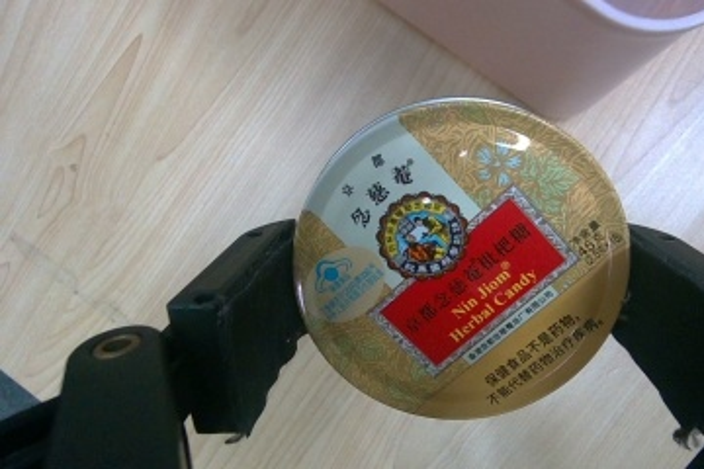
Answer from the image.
**For the round metal tin at (x=462, y=249), is its width over 30 millimeters?**
Yes

